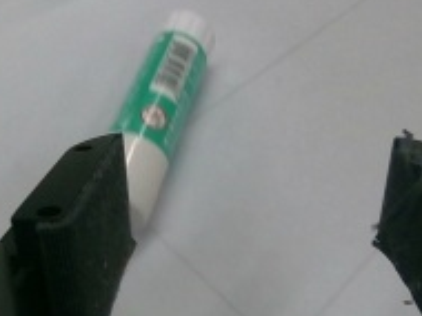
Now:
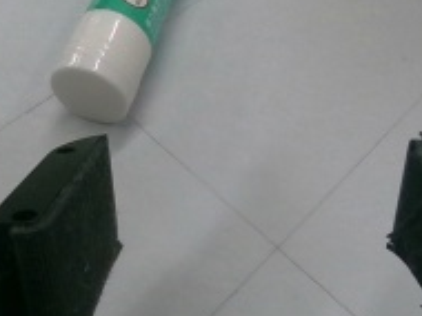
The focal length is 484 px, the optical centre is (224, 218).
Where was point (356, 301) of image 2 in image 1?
out of view
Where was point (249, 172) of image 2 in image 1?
[257, 279]
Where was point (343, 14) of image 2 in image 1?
[346, 119]
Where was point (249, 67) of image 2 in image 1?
[259, 174]
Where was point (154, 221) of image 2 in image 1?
out of view
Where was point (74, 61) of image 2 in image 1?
hidden
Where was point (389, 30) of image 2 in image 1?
[390, 134]
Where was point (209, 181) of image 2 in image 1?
[220, 288]
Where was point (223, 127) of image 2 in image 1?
[233, 234]
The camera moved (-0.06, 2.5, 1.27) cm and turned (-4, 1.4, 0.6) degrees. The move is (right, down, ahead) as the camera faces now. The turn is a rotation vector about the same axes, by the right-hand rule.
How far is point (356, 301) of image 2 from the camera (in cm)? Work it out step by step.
Same point in image 1: out of view, so can't triangulate
Depth ≈ 14.6 cm
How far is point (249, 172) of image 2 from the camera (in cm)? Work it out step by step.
Same point in image 1: (257, 279)
Lens distortion: small
Without the rotation = (257, 279) rotated by (4, -1.4, -0.6) degrees = (245, 245)
Shift in y = 245 − 172 = 73 px
Pixels from centre = 245 − 218 = 27 px
Depth = (focal length × move down − pixels from centre × move ahead) ÷ shift = (484 × 2.5 − 27 × 1.27) ÷ 73 = (1210 − 34.29) ÷ 73 = 1175.71 ÷ 73 = 16.1 cm
